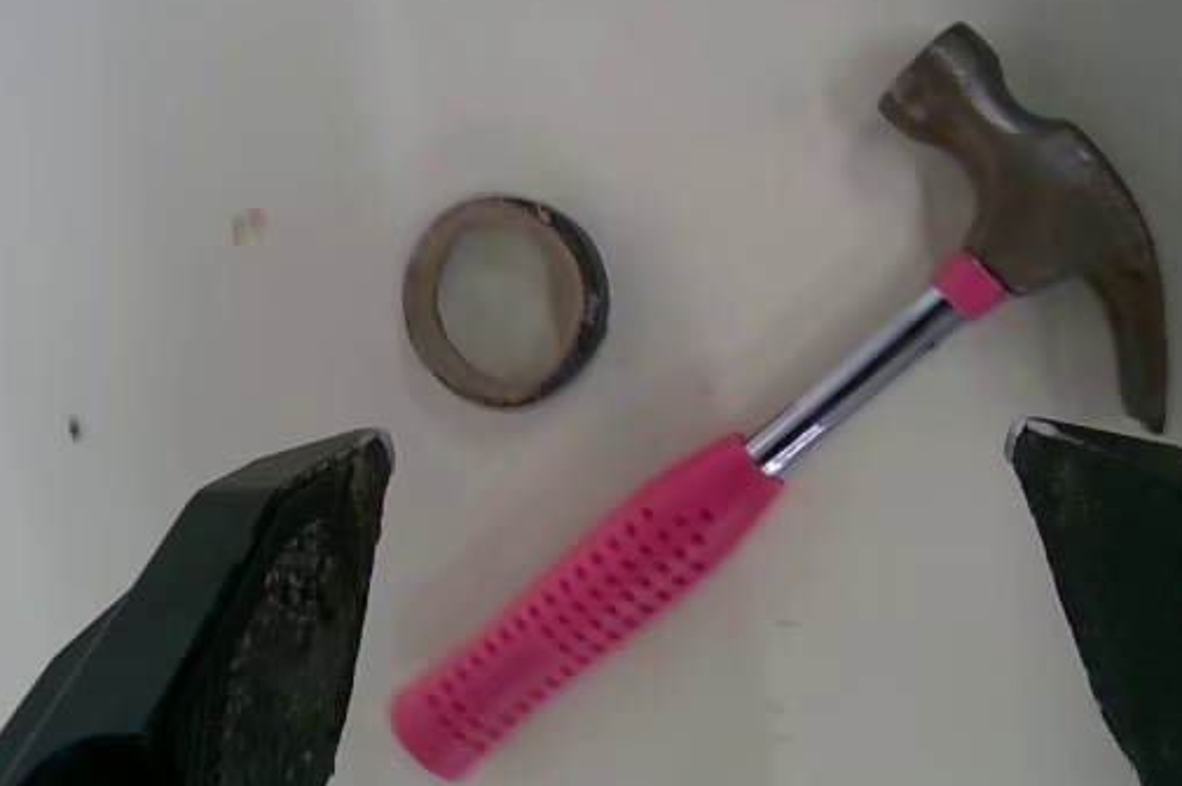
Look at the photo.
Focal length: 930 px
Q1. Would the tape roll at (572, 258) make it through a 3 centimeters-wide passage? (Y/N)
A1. N

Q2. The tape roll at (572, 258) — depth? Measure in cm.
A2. 17.7 centimeters

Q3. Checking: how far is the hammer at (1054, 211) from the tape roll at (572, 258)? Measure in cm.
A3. 8.4 centimeters

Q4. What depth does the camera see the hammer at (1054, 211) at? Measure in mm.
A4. 149 millimeters

